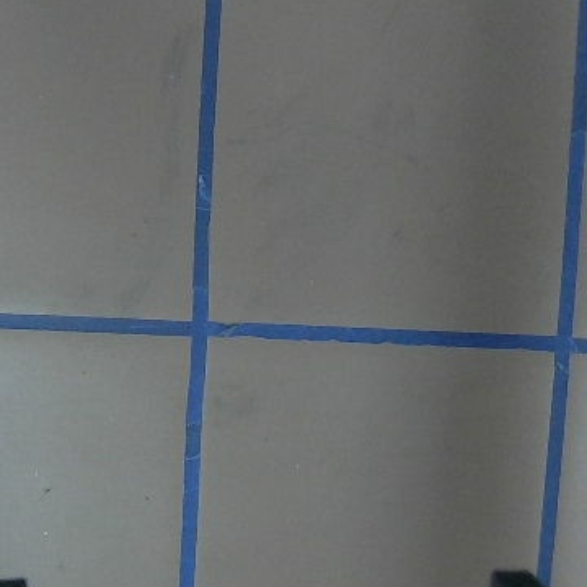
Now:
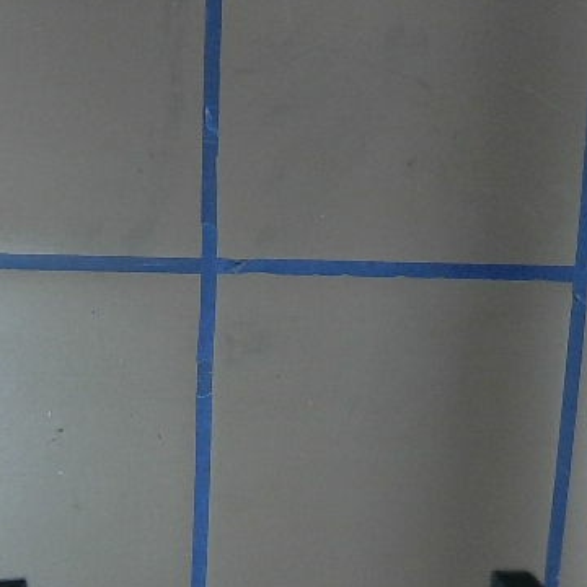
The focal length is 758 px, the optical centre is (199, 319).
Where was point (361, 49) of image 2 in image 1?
[350, 124]
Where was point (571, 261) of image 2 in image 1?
[553, 331]
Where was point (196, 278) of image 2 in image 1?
[186, 340]
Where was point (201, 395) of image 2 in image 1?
[189, 457]
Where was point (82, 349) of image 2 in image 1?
[72, 409]
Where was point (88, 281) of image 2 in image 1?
[80, 342]
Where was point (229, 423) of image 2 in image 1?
[216, 485]
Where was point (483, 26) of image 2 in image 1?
[467, 105]
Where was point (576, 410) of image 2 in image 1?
[559, 477]
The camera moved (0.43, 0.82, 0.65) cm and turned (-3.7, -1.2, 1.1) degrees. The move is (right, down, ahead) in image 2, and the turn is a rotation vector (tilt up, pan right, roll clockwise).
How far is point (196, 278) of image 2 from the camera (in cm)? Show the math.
In image 1: (186, 340)
Lens distortion: small
With the camera's turn undone = (186, 340) rotated by (3.7, 1.2, -1.1) degrees = (202, 291)
Disparity in y = 291 - 278 = 13 px
Pixels from centre = 291 - 319 = -28 px
Depth = (focal length * move down - pixels from centre * move ahead) / disparity = (758 * 0.82 - (-28) * 0.65) / 13 = (621.56 - (-18.2)) / 13 = 639.76 / 13 = 49.2 cm
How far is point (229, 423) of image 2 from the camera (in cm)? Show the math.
In image 1: (216, 485)
Lens distortion: small
With the camera's turn undone = (216, 485) rotated by (3.7, 1.2, -1.1) degrees = (234, 434)
Disparity in y = 434 - 423 = 11 px
Pixels from centre = 434 - 319 = 115 px
Depth = (focal length * move down - pixels from centre * move ahead) / disparity = (758 * 0.82 - 115 * 0.65) / 11 = (621.56 - 74.75) / 11 = 546.81 / 11 = 49.7 cm
